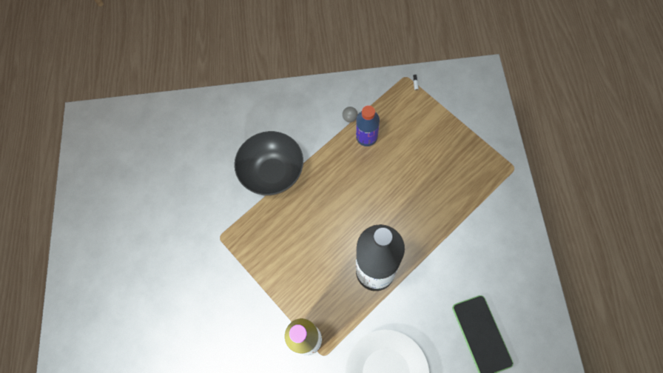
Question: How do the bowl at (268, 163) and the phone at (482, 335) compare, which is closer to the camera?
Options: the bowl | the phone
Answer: the phone

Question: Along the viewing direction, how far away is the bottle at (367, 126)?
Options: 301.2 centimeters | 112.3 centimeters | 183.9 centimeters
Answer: 112.3 centimeters

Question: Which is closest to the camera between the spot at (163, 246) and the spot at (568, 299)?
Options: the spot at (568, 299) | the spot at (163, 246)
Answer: the spot at (163, 246)

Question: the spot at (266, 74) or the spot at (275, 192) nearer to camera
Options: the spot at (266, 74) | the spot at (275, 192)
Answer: the spot at (275, 192)

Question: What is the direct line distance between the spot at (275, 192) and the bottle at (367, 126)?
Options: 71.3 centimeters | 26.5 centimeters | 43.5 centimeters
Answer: 26.5 centimeters

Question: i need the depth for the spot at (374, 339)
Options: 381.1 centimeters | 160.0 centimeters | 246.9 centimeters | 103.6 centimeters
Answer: 103.6 centimeters

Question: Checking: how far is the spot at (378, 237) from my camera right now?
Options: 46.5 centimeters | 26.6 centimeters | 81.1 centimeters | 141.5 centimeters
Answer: 81.1 centimeters

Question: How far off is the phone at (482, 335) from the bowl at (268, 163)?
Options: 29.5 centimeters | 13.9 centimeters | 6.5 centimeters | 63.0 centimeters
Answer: 63.0 centimeters

